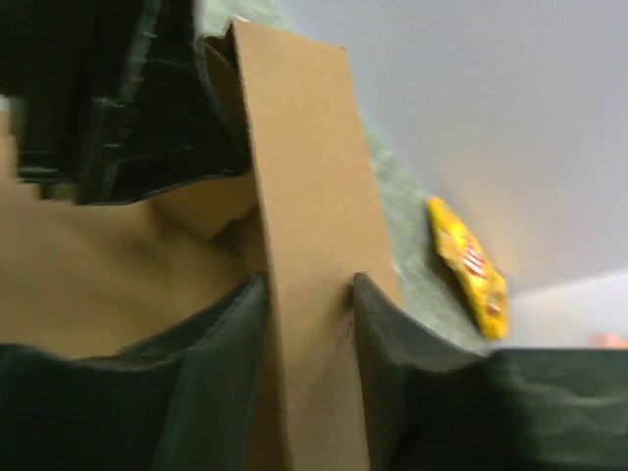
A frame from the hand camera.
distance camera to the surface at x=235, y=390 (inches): 3.7
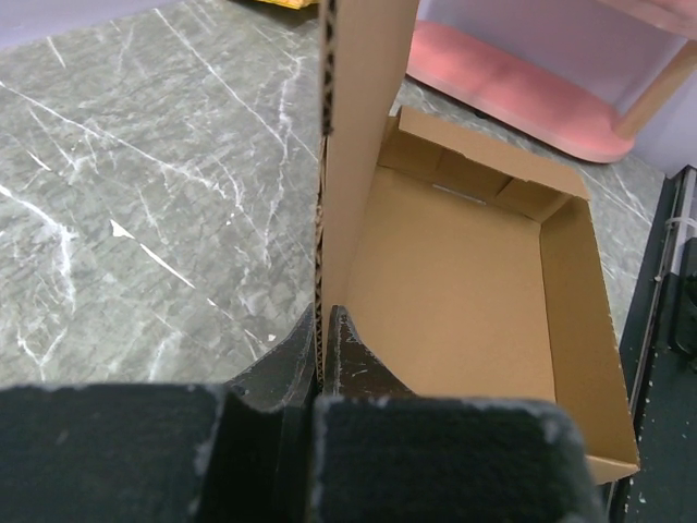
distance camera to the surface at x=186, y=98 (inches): 19.0
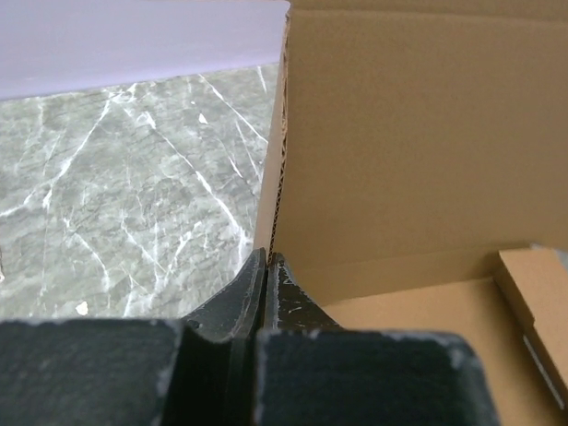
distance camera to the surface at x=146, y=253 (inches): 12.5
